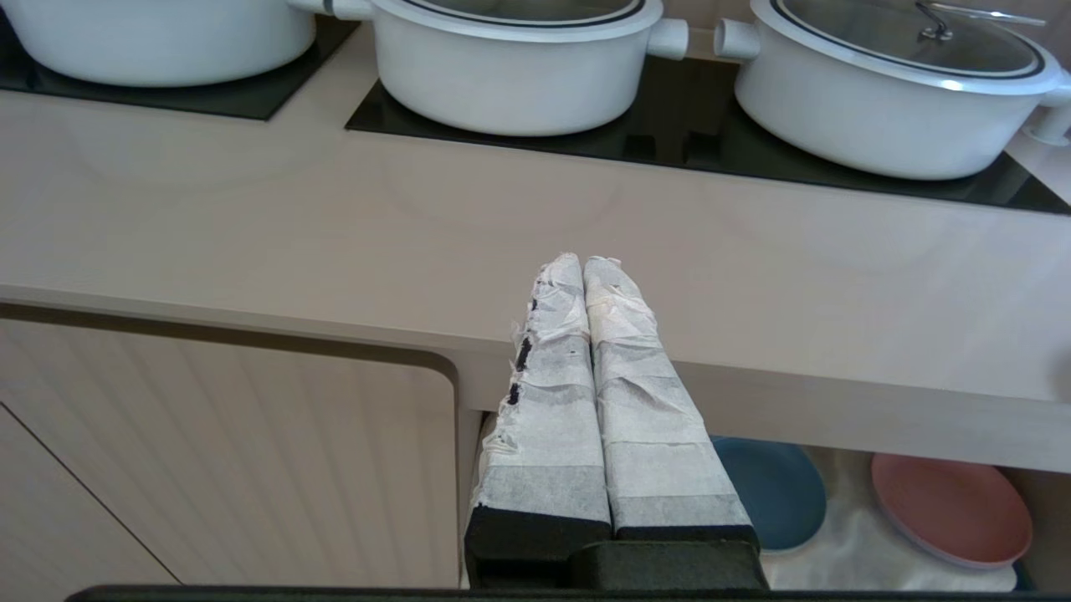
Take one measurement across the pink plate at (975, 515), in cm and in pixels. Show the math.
Actual size ~ 19.7 cm
Edge pixels: (879, 505), (1031, 522)
Size in pixels = sqrt((1031 - 879)**2 + (522 - 505)**2) = 153 px
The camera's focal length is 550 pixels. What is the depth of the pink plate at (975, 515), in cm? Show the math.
Depth = focal length * actual size / size in pixels = 550 * 19.7 / 153 = 70.8 cm
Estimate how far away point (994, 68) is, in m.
0.579
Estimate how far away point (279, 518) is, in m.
0.571
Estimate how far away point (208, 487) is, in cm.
53.3
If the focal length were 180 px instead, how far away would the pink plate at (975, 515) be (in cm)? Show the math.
Depth = focal length * actual size / size in pixels = 180 * 19.7 / 153 = 23.2 cm
